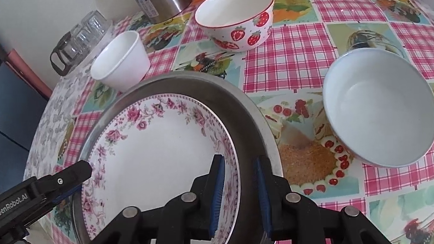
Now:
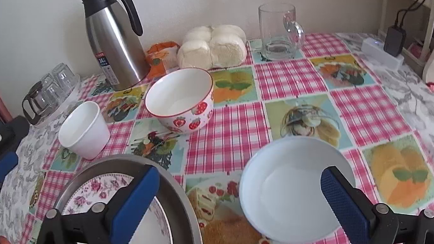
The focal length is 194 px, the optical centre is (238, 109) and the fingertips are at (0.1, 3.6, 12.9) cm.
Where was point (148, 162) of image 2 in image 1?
[204, 76]
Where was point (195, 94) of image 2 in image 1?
[253, 7]
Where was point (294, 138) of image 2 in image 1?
[373, 50]
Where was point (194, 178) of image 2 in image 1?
[255, 96]
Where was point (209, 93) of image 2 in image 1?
[270, 5]
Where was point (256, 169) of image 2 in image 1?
[338, 75]
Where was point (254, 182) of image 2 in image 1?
[337, 89]
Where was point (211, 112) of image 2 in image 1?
[270, 29]
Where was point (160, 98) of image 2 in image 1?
[214, 12]
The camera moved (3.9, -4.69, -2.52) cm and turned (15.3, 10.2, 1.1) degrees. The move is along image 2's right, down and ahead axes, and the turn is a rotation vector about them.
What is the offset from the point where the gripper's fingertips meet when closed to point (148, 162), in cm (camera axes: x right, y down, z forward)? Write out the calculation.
Match in image 1: (204, 76)
Lens distortion: too large to triangulate
Depth by eye ≈ 20.2 cm
Right of the camera ≈ -10.5 cm
Down from the camera ≈ 6.2 cm
Offset = (right, down, depth) - fingertips = (-10.5, 6.2, 20.2) - (0.1, 3.6, 12.9) = (-10.6, 2.6, 7.3) cm
Between the fingers? no
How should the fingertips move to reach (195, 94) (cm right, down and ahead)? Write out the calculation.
Match in image 1: (253, 7)
Lens distortion: too large to triangulate
Depth by eye ≈ 33.6 cm
Right of the camera ≈ -7.7 cm
Down from the camera ≈ -2.6 cm
Offset = (right, down, depth) - fingertips = (-7.7, -2.6, 33.6) - (0.1, 3.6, 12.9) = (-7.8, -6.2, 20.7) cm
Between the fingers? no
